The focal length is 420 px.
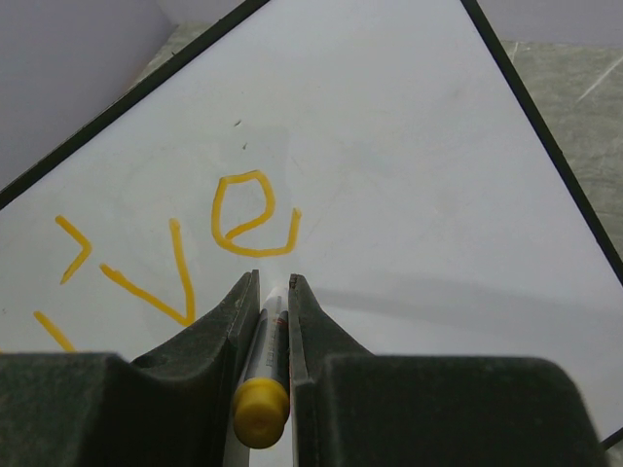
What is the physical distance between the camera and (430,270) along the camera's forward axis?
0.201m

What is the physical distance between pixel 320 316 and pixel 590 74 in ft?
1.298

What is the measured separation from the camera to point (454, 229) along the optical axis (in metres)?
0.198

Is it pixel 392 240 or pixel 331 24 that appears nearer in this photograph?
pixel 331 24

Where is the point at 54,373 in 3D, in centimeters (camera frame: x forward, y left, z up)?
(3.2, 2.1, -1.1)

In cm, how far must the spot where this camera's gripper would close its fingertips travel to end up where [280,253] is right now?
4.4

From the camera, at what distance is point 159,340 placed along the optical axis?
0.639ft

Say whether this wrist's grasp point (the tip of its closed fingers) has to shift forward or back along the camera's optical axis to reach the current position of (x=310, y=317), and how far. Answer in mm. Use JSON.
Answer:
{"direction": "back", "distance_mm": 46}

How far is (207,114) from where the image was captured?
6.98 inches

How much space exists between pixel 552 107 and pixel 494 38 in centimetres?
23.3

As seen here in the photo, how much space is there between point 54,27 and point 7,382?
0.727m

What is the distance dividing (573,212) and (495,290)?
5.1 cm

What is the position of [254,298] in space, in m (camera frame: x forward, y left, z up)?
(0.125, 0.017, -0.019)

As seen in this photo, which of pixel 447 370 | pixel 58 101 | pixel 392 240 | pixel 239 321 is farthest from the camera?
pixel 58 101

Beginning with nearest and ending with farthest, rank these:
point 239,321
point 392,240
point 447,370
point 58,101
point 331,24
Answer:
1. point 447,370
2. point 239,321
3. point 331,24
4. point 392,240
5. point 58,101

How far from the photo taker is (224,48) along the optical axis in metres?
0.173

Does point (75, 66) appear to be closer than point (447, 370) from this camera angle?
No

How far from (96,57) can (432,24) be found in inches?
25.20

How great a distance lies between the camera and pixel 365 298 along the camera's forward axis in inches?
7.91

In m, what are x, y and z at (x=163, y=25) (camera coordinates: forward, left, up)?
(0.722, 0.261, 0.364)

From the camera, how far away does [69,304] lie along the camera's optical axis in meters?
0.187

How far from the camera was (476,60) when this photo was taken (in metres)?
0.183

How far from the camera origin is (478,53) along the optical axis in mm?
183

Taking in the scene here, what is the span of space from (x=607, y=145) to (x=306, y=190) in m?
0.286

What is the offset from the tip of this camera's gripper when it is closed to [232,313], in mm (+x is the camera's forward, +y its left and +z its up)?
(-45, 7, -2)

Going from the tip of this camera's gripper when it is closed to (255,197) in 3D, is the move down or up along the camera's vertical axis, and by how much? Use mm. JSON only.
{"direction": "up", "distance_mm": 34}
